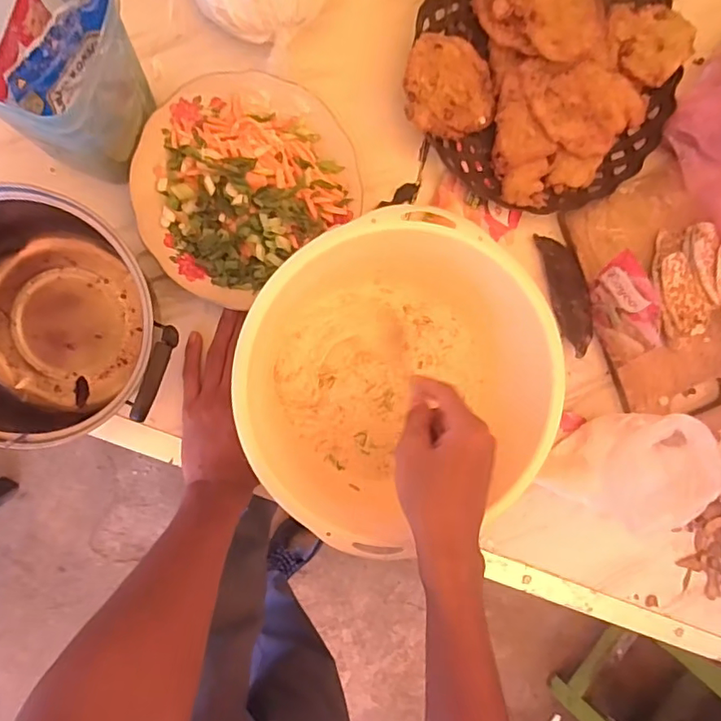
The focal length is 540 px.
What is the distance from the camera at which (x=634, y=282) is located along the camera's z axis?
0.46 metres

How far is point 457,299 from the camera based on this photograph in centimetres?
49.9

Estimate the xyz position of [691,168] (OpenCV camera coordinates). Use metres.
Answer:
(0.290, -0.166, 0.512)

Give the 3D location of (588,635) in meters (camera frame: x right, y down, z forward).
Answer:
(0.593, 0.722, 1.380)

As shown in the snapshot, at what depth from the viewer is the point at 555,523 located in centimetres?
53.8

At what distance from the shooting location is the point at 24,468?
118.5 centimetres

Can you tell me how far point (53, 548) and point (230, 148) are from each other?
118.5 centimetres

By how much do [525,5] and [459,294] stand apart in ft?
0.73

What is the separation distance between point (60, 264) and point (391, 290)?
0.942ft

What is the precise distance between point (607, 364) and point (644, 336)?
6.9cm

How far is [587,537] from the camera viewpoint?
0.54 m

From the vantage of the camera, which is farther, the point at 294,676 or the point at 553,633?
the point at 553,633

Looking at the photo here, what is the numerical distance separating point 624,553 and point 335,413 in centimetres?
33.0

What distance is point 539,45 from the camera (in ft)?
1.51

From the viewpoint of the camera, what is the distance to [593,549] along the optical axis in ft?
1.78

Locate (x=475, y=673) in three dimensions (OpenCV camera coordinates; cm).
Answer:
(7.4, 20.1, 33.3)

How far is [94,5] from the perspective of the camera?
322 millimetres

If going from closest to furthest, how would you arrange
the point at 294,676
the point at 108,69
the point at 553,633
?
the point at 108,69 → the point at 294,676 → the point at 553,633

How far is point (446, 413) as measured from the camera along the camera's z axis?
0.40m

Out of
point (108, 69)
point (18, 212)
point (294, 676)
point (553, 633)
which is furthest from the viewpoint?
point (553, 633)

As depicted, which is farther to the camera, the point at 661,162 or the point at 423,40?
the point at 661,162

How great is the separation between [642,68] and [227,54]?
35.6 cm
